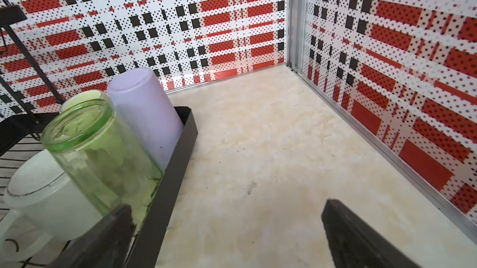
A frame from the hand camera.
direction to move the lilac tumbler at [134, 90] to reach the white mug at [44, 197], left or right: left
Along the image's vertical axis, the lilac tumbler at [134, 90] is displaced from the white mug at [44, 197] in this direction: up.
